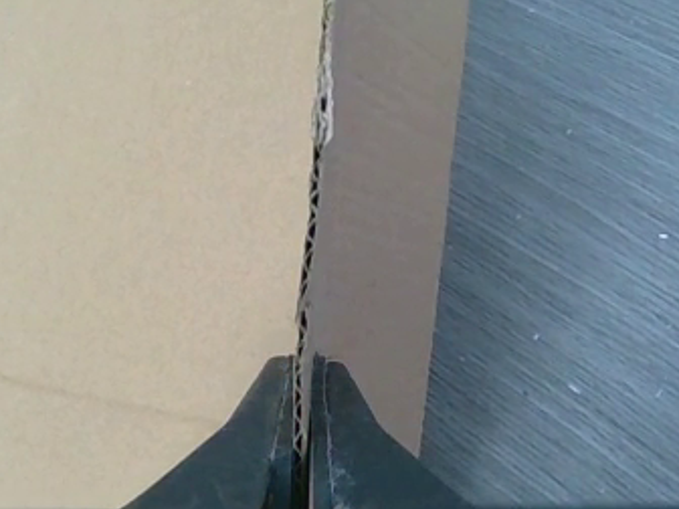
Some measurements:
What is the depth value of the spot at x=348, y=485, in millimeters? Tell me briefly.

Its depth is about 85 mm.

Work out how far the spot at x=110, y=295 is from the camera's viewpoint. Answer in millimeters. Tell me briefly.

It's roughly 275 mm from the lens.

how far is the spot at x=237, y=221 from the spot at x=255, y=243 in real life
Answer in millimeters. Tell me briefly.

I'd say 10 mm.

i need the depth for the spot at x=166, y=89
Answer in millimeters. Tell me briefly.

Estimated at 276 mm.

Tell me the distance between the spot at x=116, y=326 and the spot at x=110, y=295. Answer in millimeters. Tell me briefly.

11 mm

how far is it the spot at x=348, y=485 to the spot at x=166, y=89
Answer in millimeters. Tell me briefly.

roughly 217 mm

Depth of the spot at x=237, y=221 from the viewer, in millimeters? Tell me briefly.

Roughly 259 mm.

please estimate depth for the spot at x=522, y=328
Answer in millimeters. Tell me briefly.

Roughly 278 mm.

